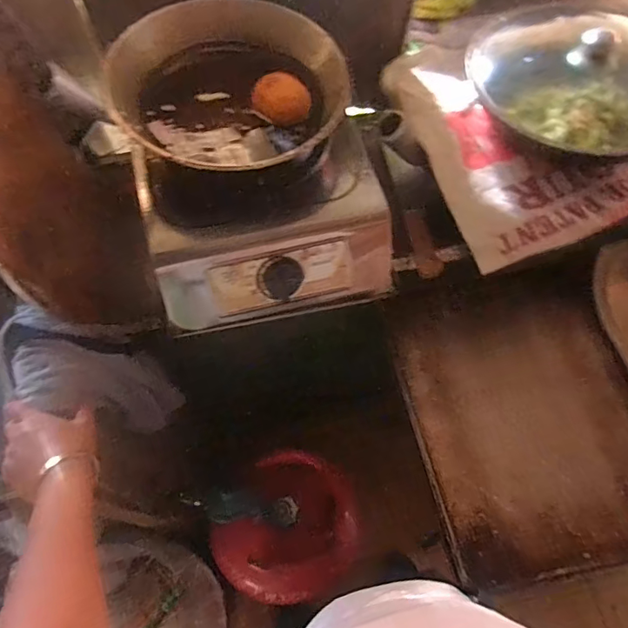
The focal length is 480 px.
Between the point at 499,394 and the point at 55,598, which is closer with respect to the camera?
the point at 55,598

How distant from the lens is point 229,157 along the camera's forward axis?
1.876 feet

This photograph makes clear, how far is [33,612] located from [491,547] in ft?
1.738

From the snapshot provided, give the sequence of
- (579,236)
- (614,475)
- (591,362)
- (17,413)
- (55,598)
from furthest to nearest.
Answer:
1. (591,362)
2. (614,475)
3. (579,236)
4. (17,413)
5. (55,598)

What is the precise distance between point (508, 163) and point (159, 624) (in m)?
0.963

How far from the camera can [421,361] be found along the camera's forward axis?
744 mm

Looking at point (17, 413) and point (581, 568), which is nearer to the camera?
point (17, 413)

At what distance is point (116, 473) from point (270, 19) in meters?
0.698

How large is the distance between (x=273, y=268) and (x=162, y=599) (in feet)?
2.323

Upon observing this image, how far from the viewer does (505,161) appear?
65.7cm

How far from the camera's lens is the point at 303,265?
0.607 meters

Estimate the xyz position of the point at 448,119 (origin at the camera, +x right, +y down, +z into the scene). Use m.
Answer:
(0.178, -0.254, 0.659)

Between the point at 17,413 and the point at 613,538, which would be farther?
the point at 613,538

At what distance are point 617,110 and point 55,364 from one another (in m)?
0.774

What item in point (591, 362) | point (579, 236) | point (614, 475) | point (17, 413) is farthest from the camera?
point (591, 362)

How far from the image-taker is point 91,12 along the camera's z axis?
2.434ft

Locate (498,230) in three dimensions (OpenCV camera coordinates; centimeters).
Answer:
(23.7, -10.4, 62.8)

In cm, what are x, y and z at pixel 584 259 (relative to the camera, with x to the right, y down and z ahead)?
(43.8, -8.5, 78.7)

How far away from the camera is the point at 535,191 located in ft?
2.085

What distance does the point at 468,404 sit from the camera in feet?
2.358

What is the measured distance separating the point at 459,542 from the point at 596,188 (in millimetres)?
498

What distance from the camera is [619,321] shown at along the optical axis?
742 mm

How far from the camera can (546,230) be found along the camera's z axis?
607 millimetres
